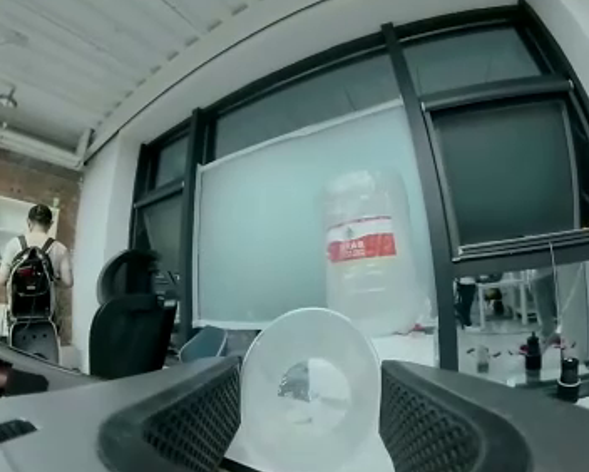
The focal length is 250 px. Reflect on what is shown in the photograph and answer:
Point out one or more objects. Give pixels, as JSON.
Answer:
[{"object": "clear cup", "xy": [308, 397]}]

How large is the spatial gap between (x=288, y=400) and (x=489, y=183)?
1.374 meters

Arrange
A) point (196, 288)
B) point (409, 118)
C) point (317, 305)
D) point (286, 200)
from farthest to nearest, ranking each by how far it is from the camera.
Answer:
1. point (196, 288)
2. point (286, 200)
3. point (317, 305)
4. point (409, 118)

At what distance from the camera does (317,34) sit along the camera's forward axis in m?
1.423

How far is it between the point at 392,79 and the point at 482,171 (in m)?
0.820

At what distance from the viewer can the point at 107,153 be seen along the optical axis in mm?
2423

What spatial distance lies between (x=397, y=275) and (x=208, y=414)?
0.570 metres

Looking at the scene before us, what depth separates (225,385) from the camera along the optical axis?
0.277ft

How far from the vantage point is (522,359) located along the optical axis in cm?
98.4

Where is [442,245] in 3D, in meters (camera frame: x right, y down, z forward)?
(0.638, 0.038, 0.983)

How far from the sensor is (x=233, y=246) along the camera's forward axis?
1.729 metres

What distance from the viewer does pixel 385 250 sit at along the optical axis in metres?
0.583

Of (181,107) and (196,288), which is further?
(181,107)

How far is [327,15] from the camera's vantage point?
1.275m

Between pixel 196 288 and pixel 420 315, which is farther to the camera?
pixel 196 288

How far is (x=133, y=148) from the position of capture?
244.5cm

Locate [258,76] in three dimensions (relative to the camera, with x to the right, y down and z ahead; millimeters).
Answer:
(-296, -1247, 1792)

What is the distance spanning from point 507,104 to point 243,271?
1.844 meters
